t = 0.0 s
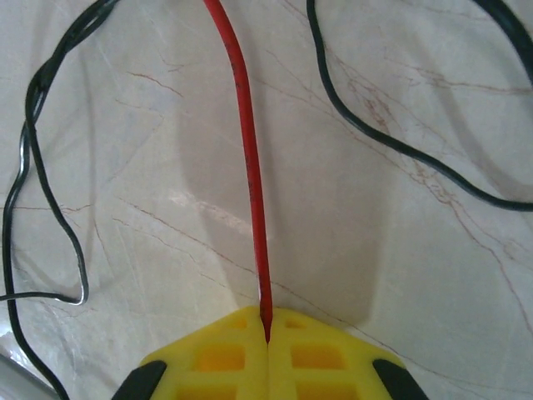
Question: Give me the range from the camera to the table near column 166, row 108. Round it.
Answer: 9 centimetres

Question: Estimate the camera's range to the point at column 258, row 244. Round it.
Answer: 9 centimetres

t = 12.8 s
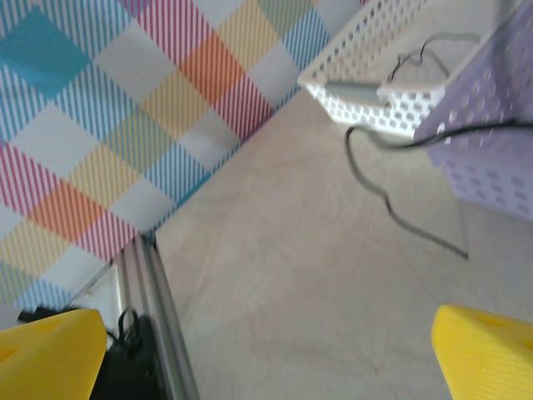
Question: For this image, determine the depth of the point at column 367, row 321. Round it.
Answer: 27 centimetres

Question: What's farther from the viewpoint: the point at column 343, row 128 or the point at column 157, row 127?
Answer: the point at column 157, row 127

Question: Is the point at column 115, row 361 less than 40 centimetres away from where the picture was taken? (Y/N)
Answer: Y

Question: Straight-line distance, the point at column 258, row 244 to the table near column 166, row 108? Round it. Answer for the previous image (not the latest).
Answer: 4 centimetres

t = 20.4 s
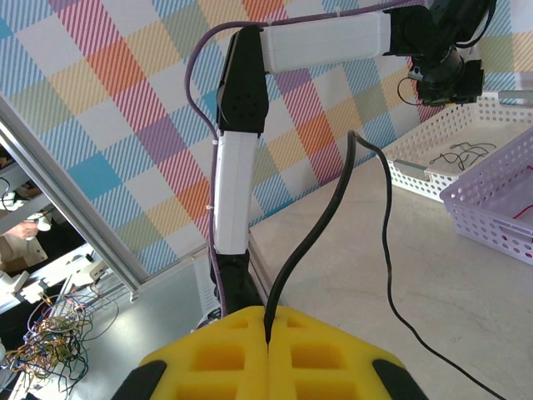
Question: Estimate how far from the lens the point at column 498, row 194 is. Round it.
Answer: 55 centimetres

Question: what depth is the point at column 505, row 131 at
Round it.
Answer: 70 centimetres

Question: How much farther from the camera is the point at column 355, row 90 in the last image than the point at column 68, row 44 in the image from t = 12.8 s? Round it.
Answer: 39 centimetres

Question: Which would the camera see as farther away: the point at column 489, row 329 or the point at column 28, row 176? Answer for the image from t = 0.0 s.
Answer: the point at column 28, row 176

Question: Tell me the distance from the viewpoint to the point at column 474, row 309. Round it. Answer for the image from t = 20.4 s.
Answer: 42 centimetres

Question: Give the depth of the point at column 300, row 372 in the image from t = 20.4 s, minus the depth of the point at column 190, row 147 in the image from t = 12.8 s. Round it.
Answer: -54 centimetres

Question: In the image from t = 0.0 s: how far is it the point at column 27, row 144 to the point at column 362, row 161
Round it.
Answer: 11 centimetres

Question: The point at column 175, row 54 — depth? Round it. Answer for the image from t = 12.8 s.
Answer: 53 centimetres

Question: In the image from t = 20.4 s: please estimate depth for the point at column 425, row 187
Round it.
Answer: 62 centimetres

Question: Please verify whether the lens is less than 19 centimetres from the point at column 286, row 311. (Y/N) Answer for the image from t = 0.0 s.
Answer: Y

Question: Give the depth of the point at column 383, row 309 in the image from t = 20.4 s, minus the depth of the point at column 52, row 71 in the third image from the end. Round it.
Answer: 39 centimetres

